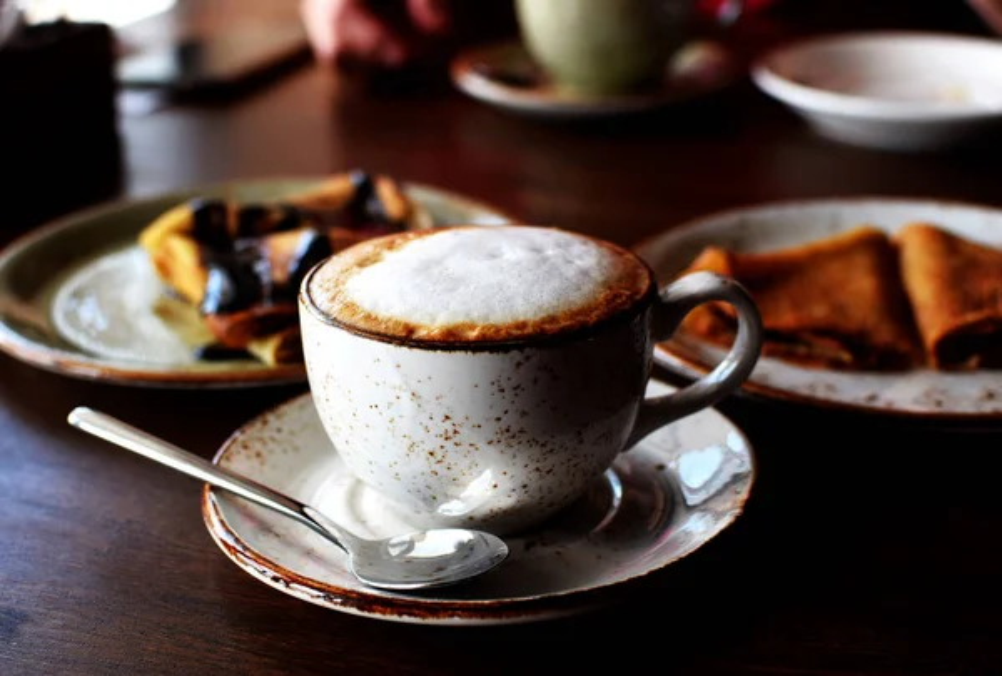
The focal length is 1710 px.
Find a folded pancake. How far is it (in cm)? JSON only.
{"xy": [269, 257], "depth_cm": 64.5}
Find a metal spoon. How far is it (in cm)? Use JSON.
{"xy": [363, 554], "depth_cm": 46.8}
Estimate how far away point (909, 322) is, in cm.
64.0
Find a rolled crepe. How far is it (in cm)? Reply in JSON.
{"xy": [819, 302], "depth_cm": 63.8}
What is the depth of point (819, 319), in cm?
62.1
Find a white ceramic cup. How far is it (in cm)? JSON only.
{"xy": [496, 376], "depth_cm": 45.0}
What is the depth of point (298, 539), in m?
0.479
